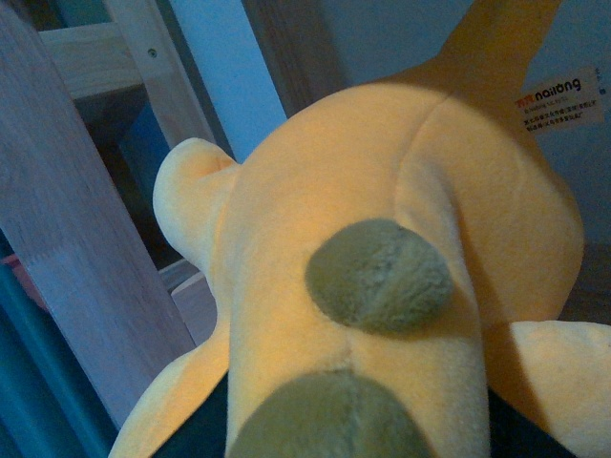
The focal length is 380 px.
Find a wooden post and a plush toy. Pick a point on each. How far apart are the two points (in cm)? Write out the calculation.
Wooden post: pixel (76, 239), depth ≈ 24.4 cm
Plush toy: pixel (381, 191), depth ≈ 7.5 cm
Difference in the image plane ≈ 16.4 cm
Depth difference = 24.4 − 7.5 = 16.9 cm
Straight-line distance = √(difference in the image plane² + depth difference²) = √(16.4² + 16.9²) = 23.5 cm
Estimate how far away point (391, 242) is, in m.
0.060
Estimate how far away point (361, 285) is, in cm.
5.8
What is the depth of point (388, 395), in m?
0.053
